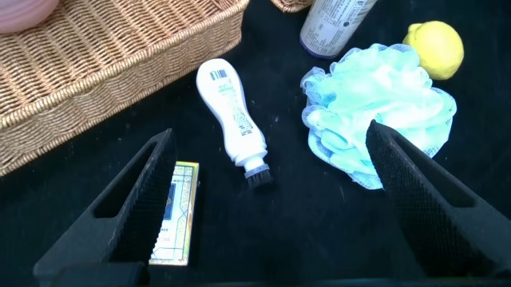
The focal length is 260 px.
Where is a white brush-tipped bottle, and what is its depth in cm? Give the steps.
Pixel: (219, 82)
Edge pixels: (208, 60), (264, 183)
Size in pixels = √((264 − 208)² + (183 − 60)²) = 135 px
Actual size ≈ 14.8 cm
Depth = focal length × actual size / size in pixels = 260 × 14.8 / 135 = 28.5 cm
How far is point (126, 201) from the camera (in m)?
0.08
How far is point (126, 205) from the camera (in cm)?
7.6
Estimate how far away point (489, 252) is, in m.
0.06
